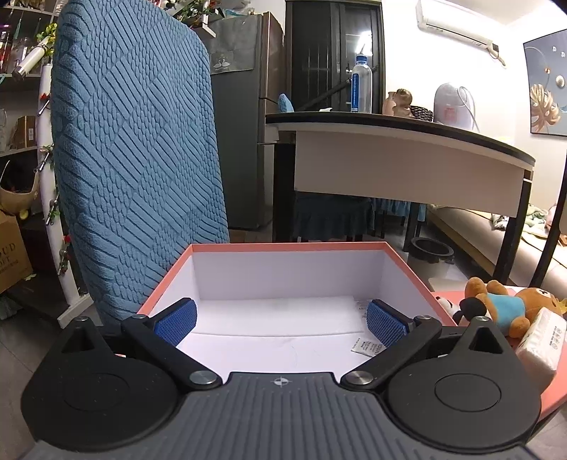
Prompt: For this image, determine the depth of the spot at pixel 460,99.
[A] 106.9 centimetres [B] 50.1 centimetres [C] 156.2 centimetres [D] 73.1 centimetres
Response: B

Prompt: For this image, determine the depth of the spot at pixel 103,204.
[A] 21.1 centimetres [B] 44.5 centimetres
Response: A

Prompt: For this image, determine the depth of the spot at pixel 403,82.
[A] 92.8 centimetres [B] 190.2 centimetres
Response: B

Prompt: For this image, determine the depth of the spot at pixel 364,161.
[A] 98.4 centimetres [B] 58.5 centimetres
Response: B

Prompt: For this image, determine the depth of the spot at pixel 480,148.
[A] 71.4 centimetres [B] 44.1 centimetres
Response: B

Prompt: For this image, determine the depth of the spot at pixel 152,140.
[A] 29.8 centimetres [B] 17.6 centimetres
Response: A

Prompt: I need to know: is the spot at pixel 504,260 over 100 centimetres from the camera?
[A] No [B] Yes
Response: A

